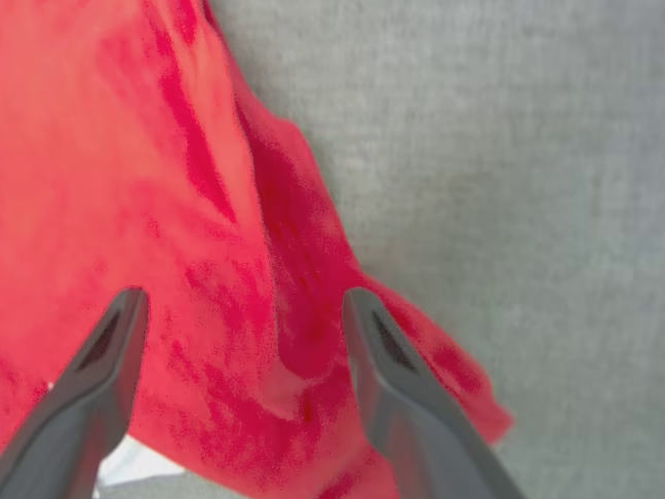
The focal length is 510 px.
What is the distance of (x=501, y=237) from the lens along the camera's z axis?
0.489 feet

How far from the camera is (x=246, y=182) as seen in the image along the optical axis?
0.456 feet

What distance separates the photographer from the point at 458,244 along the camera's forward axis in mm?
149

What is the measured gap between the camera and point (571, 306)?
0.15 metres

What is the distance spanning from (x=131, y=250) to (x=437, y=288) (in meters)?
0.09

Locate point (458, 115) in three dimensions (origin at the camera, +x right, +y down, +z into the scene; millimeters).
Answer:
(33, -36, 146)

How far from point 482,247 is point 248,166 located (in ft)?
0.23

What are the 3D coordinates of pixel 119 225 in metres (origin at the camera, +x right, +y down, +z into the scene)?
(-0.067, -0.008, 0.149)

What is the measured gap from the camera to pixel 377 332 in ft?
0.32

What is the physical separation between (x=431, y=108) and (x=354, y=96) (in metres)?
0.02

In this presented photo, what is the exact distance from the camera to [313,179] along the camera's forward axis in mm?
146

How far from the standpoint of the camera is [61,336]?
15.1 centimetres

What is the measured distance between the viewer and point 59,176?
147mm

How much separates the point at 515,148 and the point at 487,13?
0.119 ft

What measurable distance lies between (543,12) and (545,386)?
0.334ft

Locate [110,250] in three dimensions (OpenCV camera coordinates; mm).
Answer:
(-70, 0, 149)

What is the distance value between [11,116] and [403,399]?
0.15 m

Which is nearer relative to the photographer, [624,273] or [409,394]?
[409,394]

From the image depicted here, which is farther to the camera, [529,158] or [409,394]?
[529,158]

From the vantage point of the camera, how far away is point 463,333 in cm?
15.3
